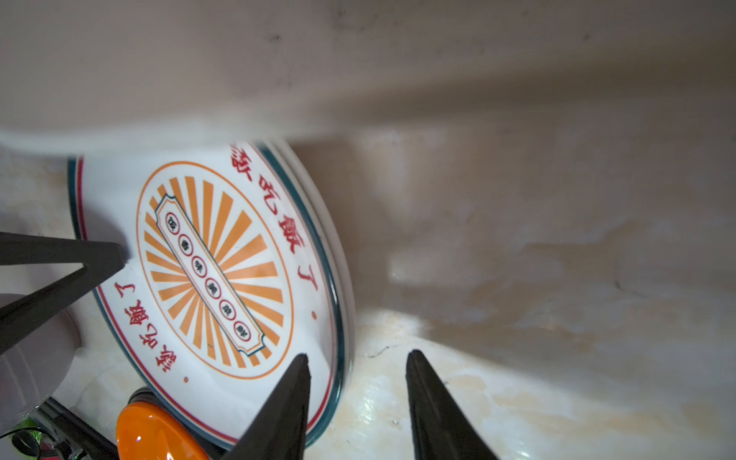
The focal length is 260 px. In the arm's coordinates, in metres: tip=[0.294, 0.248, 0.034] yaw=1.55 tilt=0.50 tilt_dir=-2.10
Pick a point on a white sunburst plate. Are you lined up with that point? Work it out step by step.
White sunburst plate: pixel (228, 294)
Going straight down, the gripper lands at: (378, 330)
Gap right in the image ≈ -0.076 m
Gap up in the image ≈ 0.006 m
Image right, in the arm's axes = (cos(yaw), sin(yaw)) = (cos(1.55), sin(1.55)) = (0.021, 1.000)
Image up, in the arm's axes = (-sin(yaw), cos(yaw)) = (-1.000, 0.021)
Move = gap right × image right + gap up × image up = -0.076 × (0.021, 1.000) + 0.006 × (-1.000, 0.021) = (-0.008, -0.076) m
New position = tip + move = (0.294, 0.248) + (-0.008, -0.076) = (0.286, 0.172) m
Distance to move = √((-0.008)² + (-0.076)²) = 0.076 m
Lined up (within 0.02 m)? 0.076 ≥ 0.02, so no
